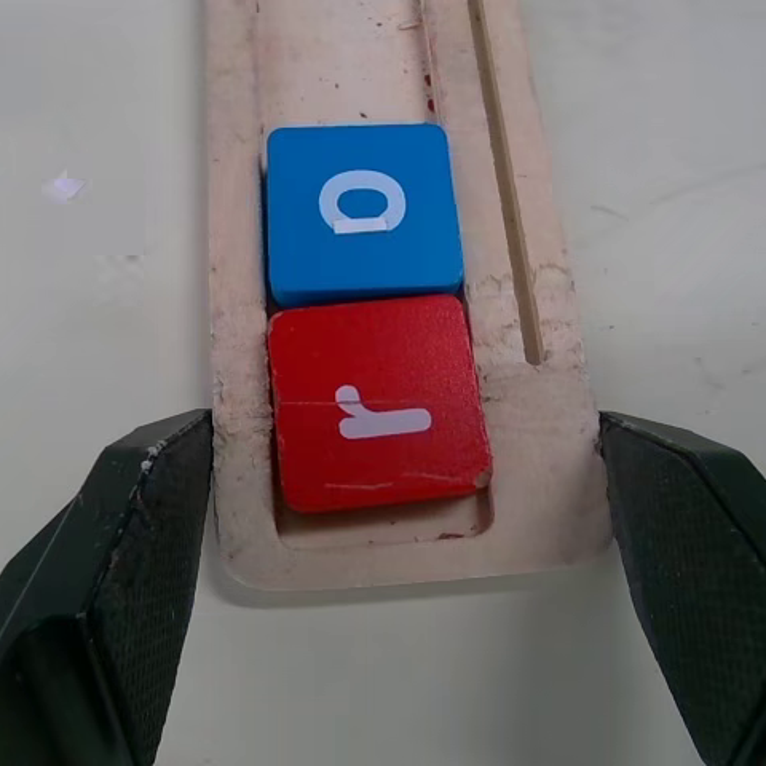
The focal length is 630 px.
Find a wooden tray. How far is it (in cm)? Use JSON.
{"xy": [289, 63], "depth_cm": 12.0}
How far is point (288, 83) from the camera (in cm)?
11.8
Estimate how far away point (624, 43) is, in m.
0.132
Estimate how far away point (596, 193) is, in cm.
12.3
